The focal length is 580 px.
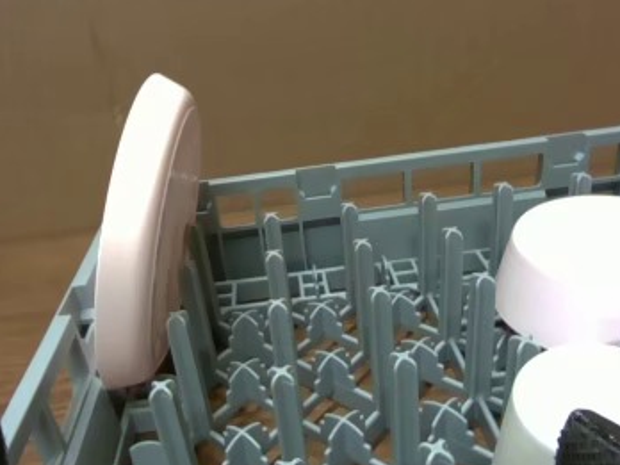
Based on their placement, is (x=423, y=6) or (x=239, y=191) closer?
(x=239, y=191)

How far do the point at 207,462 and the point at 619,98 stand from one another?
21.24 inches

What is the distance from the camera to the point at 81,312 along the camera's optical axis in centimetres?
30.6

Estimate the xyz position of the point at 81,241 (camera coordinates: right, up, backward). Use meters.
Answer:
(-0.244, -0.010, -0.602)

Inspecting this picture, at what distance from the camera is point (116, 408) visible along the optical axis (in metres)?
0.327

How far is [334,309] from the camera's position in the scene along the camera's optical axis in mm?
420

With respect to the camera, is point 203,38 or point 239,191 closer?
point 239,191

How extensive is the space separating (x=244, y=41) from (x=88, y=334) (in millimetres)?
346

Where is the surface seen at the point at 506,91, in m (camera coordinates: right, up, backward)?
(0.197, 0.142, -0.593)

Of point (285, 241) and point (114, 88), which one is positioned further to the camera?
point (114, 88)

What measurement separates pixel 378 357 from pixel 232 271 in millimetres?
189

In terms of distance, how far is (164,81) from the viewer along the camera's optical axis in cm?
30.1

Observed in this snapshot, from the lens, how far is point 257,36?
551 mm

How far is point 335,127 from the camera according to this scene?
59.4 cm

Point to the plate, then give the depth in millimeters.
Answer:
(148,234), 258 millimeters

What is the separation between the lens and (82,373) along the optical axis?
0.959ft

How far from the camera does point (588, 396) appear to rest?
187 millimetres

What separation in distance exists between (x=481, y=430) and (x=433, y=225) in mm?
147
